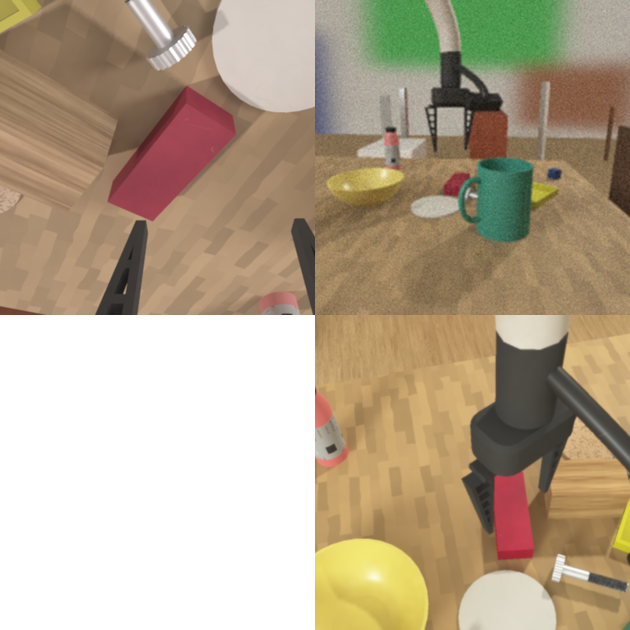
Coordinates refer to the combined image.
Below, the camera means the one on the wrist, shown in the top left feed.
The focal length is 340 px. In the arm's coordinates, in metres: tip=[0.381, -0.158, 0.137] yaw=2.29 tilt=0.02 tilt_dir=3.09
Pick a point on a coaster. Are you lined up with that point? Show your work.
Coaster: pixel (294, 48)
Going straight down, the gripper lands at: (211, 126)
Gap right in the picture ≈ 0.050 m
Gap up in the picture ≈ 0.042 m
Picture right, in the arm's axes = (cos(yaw), sin(yaw)) = (cos(2.29), sin(2.29)) = (-0.659, 0.752)
Picture up, in the arm's axes = (-sin(yaw), cos(yaw)) = (-0.752, -0.659)
Move = gap right · picture right + gap up · picture up = 0.050 · (-0.659, 0.752) + 0.042 · (-0.752, -0.659) = (-0.065, 0.010) m
New position = tip + move = (0.381, -0.158) + (-0.065, 0.010) = (0.316, -0.148) m
Distance to move = √((-0.065)² + 0.010²) = 0.066 m
Lined up (within 0.02 m)? 0.066 ≥ 0.02, so no
